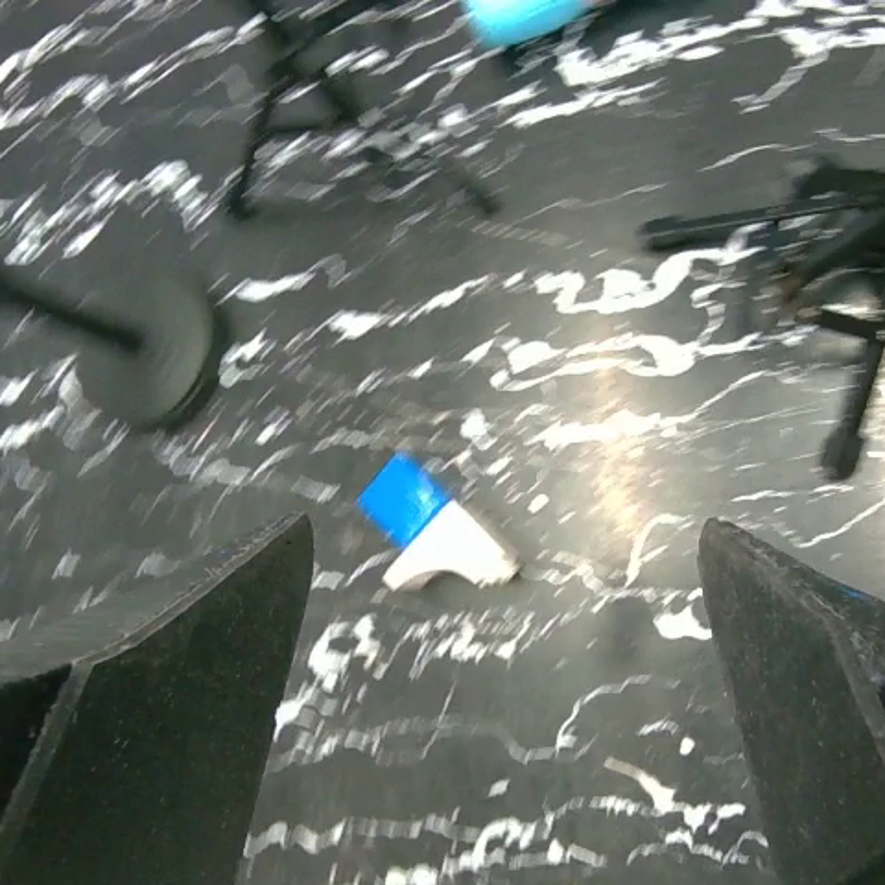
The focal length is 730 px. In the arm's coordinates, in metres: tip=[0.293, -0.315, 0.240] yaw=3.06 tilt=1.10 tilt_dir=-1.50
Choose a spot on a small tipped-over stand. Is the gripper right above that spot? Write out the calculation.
Small tipped-over stand: at (148, 364)
Spot straight below the gripper: (638, 574)
Gap right in the image ≈ -0.294 m
Gap up in the image ≈ 0.127 m
Image right, in the arm's axes = (cos(yaw), sin(yaw)) = (cos(3.06), sin(3.06)) = (-0.997, 0.082)
Image up, in the arm's axes = (-sin(yaw), cos(yaw)) = (-0.082, -0.997)
Move = gap right * image right + gap up * image up = -0.294 * (-0.997, 0.082) + 0.127 * (-0.082, -0.997) = (0.283, -0.151) m
New position = tip + move = (0.293, -0.315) + (0.283, -0.151) = (0.576, -0.466) m
Distance to move = sqrt(0.283^2 + (-0.151)^2) = 0.321 m
Lined up (within 0.02 m)? 0.321 >= 0.02, so no
